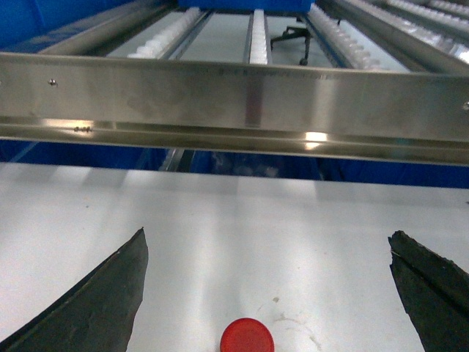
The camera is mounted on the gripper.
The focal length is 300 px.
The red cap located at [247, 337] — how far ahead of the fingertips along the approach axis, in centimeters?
4.5 centimeters.

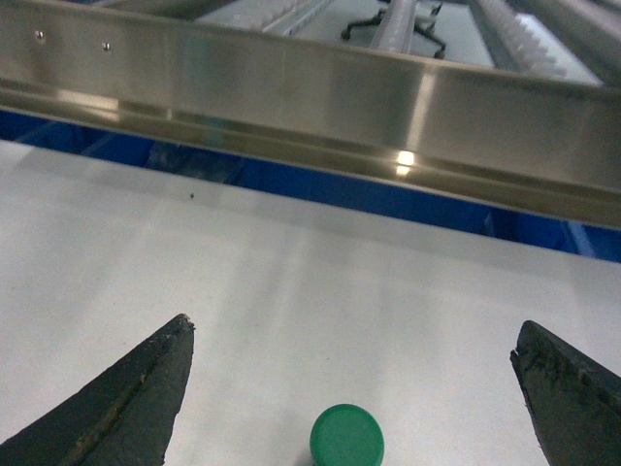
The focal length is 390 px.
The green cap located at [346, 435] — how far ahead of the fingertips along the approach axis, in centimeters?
4.1 centimeters.

